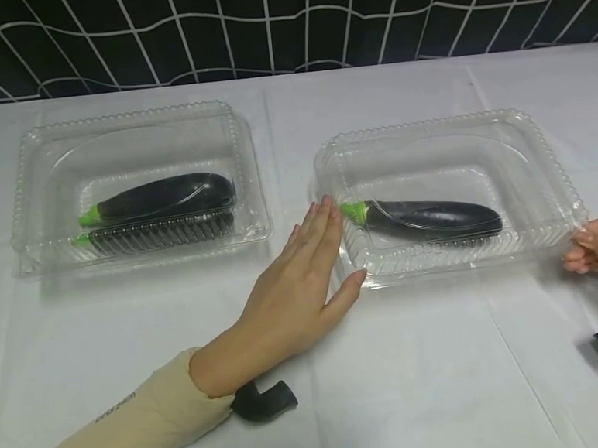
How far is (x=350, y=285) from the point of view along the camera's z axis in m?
0.329

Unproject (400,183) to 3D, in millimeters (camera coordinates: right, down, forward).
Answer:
(115, -50, 459)

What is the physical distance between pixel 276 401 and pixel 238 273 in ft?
0.471

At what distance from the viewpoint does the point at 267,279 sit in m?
0.343

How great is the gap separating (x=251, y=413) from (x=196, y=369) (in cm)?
6.6

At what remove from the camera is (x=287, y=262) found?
1.098ft

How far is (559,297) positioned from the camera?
0.395 m

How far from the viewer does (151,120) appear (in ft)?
1.317

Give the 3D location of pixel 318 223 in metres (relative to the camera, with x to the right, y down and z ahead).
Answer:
(0.017, 0.000, 0.362)

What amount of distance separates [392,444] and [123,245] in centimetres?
32.0

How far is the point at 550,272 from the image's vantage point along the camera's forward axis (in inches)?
15.92

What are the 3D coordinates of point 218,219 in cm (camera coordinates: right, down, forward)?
(-8.0, -0.5, 40.5)

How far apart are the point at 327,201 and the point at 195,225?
135 mm

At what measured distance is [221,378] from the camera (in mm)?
302

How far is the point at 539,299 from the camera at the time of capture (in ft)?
1.299

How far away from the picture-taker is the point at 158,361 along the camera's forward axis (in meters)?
0.375
